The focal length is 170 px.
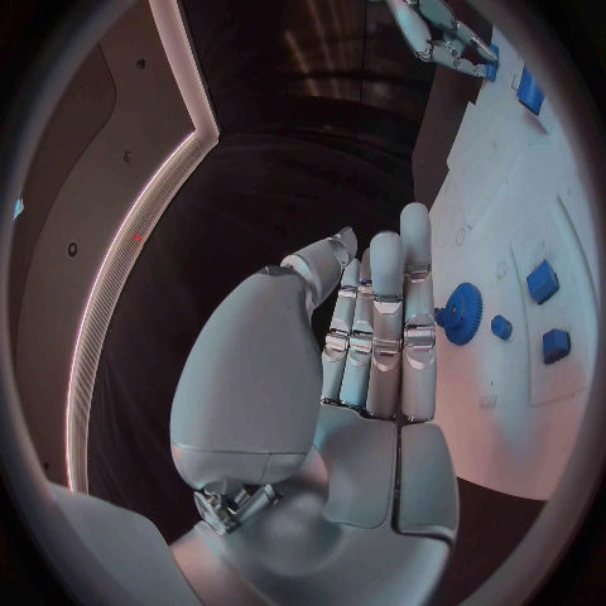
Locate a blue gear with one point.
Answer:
(463, 309)

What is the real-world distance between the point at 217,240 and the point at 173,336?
0.427m

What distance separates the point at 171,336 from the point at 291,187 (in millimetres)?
829

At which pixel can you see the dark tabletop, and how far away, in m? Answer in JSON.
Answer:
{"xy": [272, 190], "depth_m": 0.800}

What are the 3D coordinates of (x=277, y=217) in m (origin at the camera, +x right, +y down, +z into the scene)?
(-0.131, -0.324, 0.753)

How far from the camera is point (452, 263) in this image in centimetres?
20.2

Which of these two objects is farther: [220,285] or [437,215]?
[220,285]

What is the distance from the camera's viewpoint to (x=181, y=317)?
2.225ft

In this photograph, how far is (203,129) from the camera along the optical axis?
0.888 metres

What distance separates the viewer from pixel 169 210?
871 mm

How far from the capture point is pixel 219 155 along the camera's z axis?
0.949 metres

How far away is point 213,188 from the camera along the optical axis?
0.859 m

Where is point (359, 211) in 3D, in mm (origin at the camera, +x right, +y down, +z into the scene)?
(247, -342, 719)

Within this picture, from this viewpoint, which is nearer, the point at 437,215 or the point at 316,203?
the point at 437,215

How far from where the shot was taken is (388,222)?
0.692 meters

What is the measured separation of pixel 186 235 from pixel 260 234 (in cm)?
46.6

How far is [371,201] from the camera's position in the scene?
728mm

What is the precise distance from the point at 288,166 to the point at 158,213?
924 millimetres

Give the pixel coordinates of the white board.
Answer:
[524,253]
